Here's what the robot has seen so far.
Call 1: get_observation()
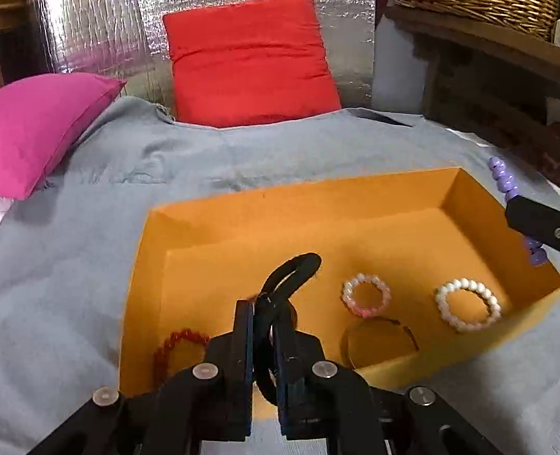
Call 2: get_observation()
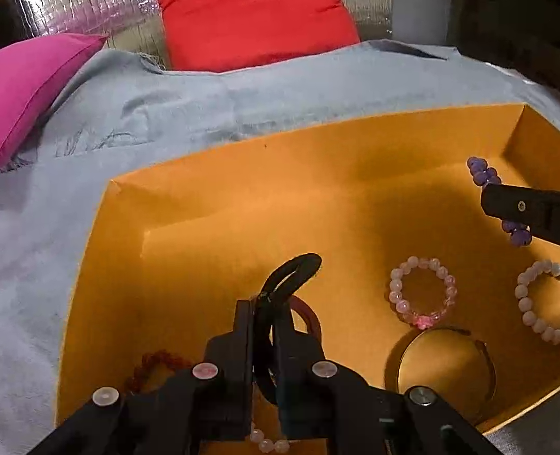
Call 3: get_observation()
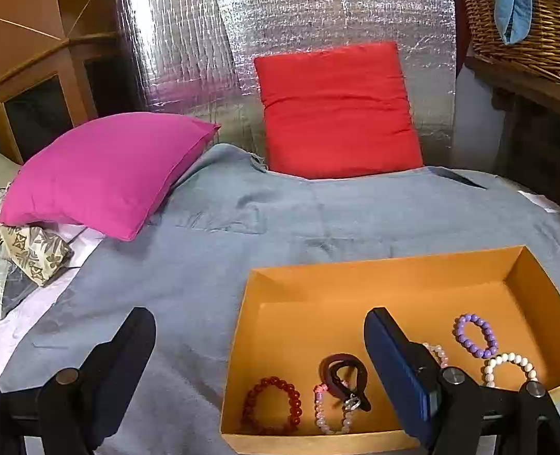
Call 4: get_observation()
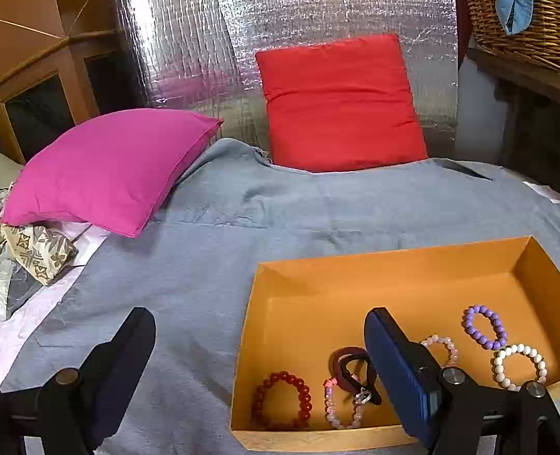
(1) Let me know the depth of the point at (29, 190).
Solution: 0.443 m
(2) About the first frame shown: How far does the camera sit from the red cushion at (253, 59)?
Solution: 0.689 m
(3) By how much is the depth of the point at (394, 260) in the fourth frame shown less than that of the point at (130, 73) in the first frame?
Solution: 0.423 m
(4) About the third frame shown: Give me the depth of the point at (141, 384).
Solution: 0.305 m
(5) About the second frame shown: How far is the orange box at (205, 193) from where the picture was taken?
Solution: 0.233 m
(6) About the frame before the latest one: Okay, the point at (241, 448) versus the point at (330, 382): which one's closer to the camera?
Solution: the point at (241, 448)
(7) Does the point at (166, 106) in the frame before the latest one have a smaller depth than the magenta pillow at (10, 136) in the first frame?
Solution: no
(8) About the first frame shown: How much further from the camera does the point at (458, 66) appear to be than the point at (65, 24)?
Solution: 0.270 m
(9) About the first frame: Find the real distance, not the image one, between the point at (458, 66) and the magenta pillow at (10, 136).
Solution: 1.227 m
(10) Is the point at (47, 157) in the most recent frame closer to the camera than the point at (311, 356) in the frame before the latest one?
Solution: no
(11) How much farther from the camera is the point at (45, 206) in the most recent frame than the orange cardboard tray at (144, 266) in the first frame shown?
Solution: 0.169 m
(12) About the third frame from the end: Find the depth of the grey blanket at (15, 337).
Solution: 0.192 m
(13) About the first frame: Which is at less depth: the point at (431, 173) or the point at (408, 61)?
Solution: the point at (431, 173)
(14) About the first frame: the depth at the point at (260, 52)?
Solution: 0.692 m
